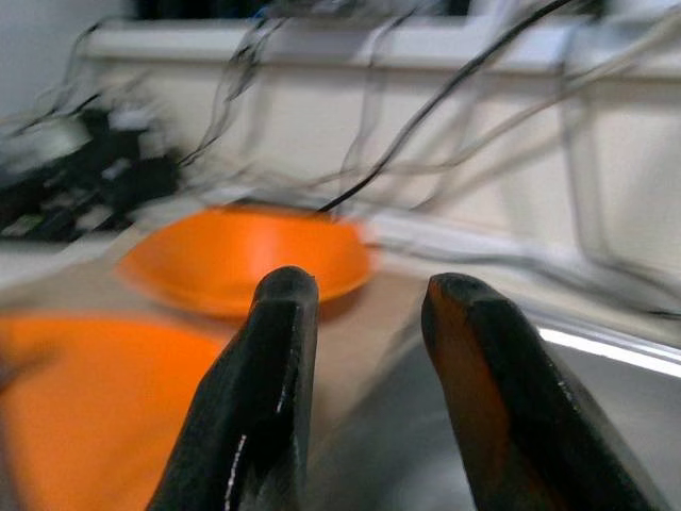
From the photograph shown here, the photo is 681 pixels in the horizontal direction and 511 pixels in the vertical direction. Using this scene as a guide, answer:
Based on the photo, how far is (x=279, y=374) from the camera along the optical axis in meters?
0.063

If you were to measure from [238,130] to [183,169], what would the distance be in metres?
0.113

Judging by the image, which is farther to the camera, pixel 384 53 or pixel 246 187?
pixel 246 187

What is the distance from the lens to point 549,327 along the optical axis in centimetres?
34.9

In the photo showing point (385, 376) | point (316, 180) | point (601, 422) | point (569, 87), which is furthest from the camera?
point (316, 180)

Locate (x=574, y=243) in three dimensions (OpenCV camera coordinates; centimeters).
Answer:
(22.8, -0.5, 41.4)

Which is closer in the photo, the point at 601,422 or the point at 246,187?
the point at 601,422

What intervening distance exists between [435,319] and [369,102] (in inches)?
16.68

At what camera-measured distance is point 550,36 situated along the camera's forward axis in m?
0.347

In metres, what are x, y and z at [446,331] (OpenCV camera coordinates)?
(0.022, 0.017, 0.088)

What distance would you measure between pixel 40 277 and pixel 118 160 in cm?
24.1

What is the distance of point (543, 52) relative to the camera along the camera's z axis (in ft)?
1.160

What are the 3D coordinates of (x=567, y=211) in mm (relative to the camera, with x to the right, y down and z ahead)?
(219, -36, 408)

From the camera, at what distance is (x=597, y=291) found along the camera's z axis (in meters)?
0.393

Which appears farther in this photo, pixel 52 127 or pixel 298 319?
pixel 52 127

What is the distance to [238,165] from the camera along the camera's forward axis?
1.992 feet

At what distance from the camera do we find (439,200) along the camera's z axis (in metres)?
0.471

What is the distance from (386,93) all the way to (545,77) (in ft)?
0.519

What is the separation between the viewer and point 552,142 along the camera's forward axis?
0.395 m

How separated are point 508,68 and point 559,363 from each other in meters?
0.386

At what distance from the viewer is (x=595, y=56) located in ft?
1.105

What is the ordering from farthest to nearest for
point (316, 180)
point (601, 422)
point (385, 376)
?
1. point (316, 180)
2. point (385, 376)
3. point (601, 422)
